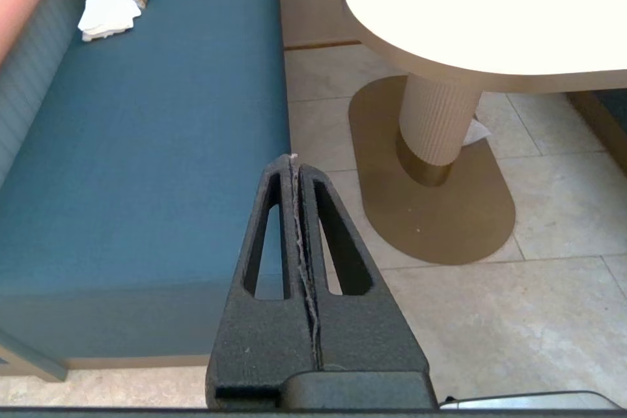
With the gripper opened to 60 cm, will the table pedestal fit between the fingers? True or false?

true

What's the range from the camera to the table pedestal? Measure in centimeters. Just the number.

115.7

